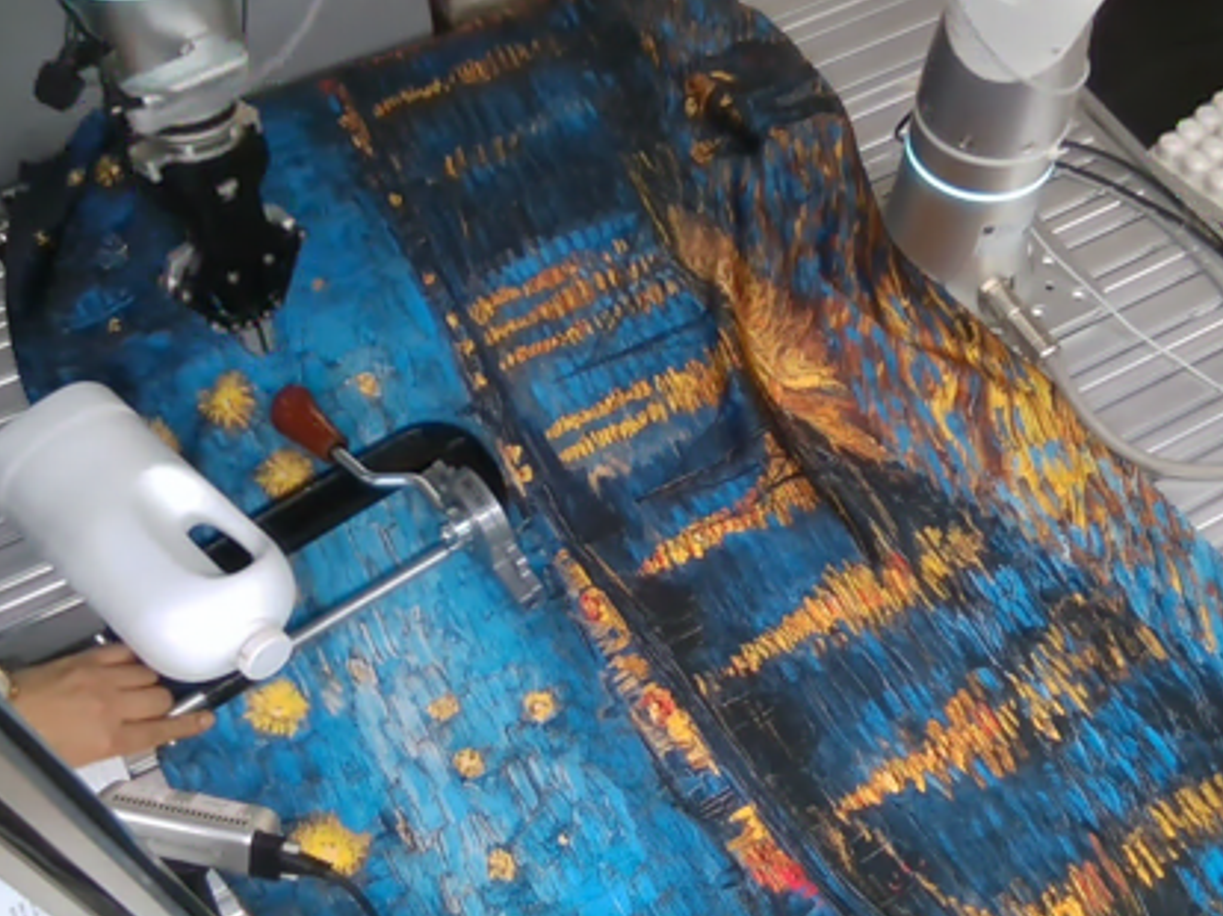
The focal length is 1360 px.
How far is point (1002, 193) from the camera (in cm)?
109.9
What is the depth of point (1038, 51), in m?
0.966
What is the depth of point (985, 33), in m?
0.972
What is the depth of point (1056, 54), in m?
0.970
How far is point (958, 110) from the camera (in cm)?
104.3
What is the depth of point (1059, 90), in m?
1.011
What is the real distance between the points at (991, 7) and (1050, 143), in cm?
15.2
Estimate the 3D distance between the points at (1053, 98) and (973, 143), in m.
0.069
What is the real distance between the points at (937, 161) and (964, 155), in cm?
2.9
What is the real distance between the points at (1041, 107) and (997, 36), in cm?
7.8
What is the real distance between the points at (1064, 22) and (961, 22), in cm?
7.8
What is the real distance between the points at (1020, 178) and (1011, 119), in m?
0.070
